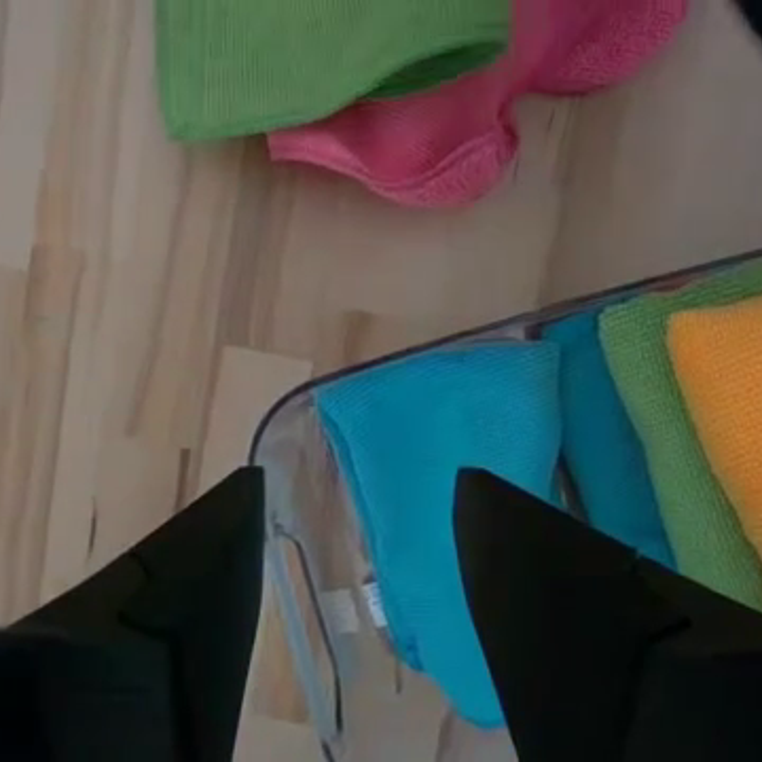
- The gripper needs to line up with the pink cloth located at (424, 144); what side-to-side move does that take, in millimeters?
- 33 millimeters to the right
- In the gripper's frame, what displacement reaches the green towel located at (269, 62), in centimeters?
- 2.6 centimeters to the left, then 8.4 centimeters up, then 19.9 centimeters forward
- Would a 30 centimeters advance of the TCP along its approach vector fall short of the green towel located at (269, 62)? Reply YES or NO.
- NO
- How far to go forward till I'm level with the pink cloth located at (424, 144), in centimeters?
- 18.0 centimeters
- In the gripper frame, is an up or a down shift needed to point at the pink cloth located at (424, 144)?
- up
